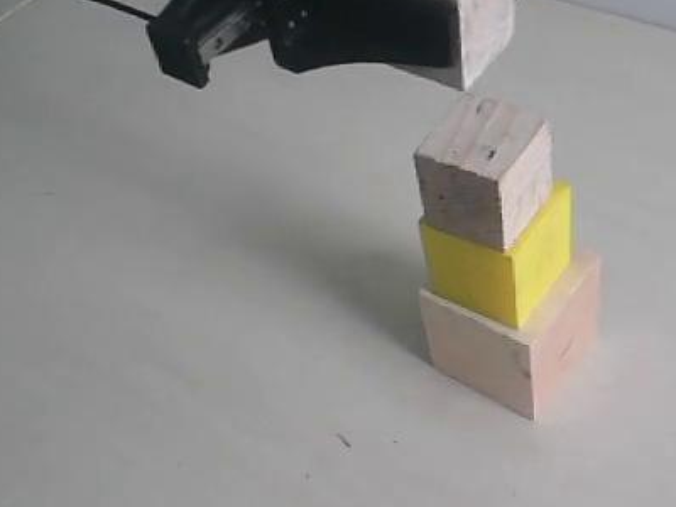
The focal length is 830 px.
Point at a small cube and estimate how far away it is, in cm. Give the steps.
Position in the image: (484, 168)
Edge pixels: (461, 237), (506, 103)
Span in the image = sqrt((506 - 461)^2 + (237 - 103)^2) = 141 px
True span: about 6.9 cm
Distance = focal length * true span / span in the image = 830 * 6.9 / 141 = 40.6 cm
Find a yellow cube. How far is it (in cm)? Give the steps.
Position in the image: (499, 286)
Edge pixels: (429, 286), (572, 245)
Span in the image = sqrt((572 - 429)^2 + (286 - 245)^2) = 149 px
True span: about 8.5 cm
Distance = focal length * true span / span in the image = 830 * 8.5 / 149 = 47.3 cm
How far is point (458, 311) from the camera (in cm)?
48.1
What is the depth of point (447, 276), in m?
0.467
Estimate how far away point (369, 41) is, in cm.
34.9
